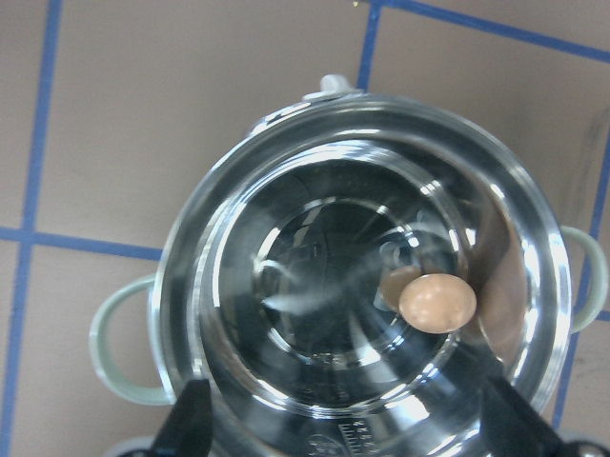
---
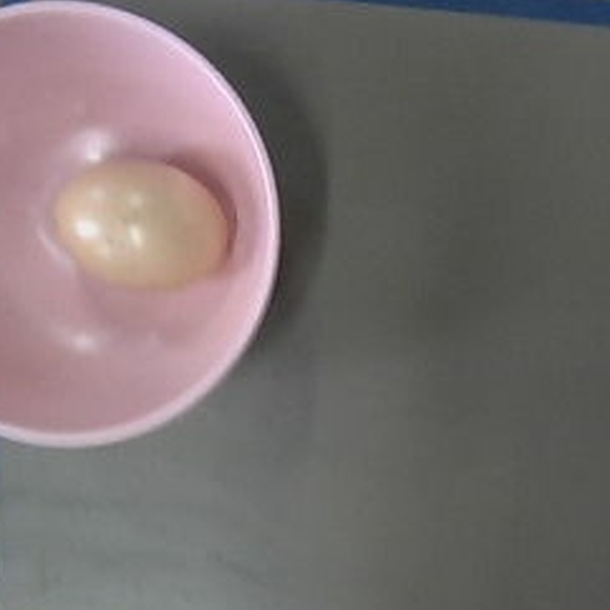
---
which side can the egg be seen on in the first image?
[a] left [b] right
[b]
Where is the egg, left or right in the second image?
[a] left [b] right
[a]
